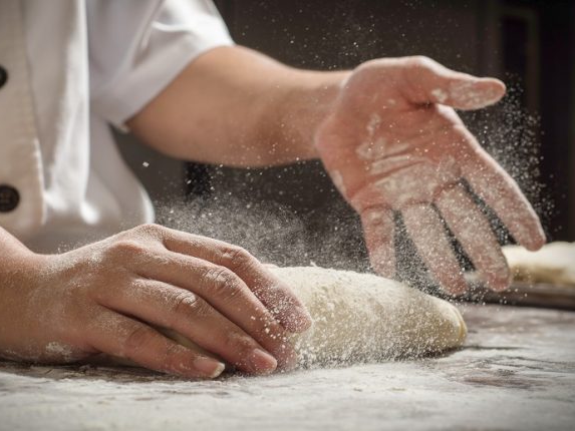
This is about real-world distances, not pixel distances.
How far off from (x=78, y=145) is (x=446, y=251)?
0.95 m

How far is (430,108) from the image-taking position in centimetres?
180

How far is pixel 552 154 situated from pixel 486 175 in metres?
4.17

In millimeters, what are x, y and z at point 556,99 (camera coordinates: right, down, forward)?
(1968, -848, 5621)

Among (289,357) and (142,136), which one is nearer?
(289,357)

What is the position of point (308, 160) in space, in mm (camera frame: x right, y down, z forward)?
(58, -151, 2117)

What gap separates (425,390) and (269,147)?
1175 mm

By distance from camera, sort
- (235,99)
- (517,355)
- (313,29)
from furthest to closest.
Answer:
1. (235,99)
2. (313,29)
3. (517,355)

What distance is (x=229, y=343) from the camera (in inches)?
43.9

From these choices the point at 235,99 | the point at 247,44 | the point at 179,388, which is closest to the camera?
the point at 179,388

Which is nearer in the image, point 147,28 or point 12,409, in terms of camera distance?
point 12,409

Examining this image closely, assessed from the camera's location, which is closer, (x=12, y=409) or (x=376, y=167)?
(x=12, y=409)

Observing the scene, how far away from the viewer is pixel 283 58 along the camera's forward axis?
3.21 m

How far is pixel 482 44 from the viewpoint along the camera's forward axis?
451 centimetres

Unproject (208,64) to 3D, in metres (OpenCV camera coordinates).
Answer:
(-0.23, -0.44, 2.25)

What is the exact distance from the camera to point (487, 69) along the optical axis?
15.0 ft

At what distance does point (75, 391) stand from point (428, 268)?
95cm

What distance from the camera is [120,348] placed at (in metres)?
1.11

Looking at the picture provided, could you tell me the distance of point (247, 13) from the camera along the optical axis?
9.82 feet

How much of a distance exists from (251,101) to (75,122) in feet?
1.58

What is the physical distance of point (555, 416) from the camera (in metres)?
0.92

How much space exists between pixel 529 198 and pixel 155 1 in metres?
1.20

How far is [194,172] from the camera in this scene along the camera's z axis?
307 centimetres
